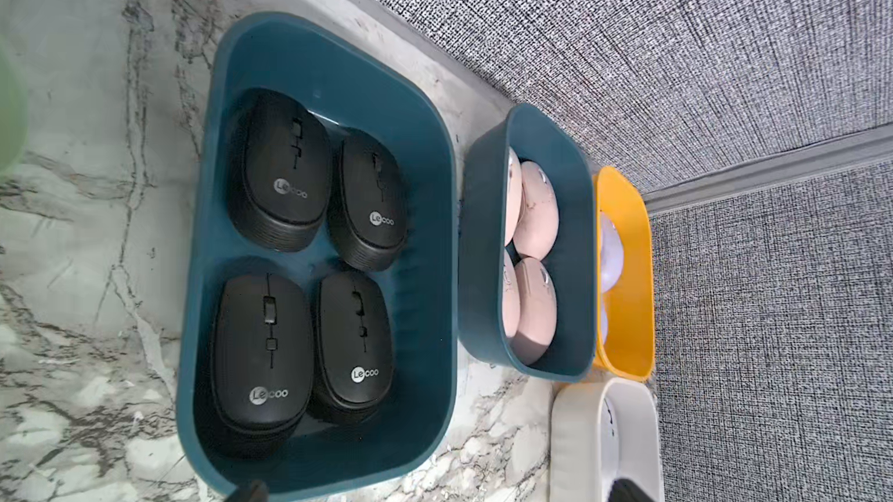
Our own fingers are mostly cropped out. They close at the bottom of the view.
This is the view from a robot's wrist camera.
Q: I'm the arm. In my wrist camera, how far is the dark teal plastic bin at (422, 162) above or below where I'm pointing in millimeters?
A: 22 mm up.
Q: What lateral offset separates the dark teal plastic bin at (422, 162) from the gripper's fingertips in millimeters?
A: 6 mm to the left.
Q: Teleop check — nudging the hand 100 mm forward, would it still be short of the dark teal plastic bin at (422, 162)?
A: Yes.
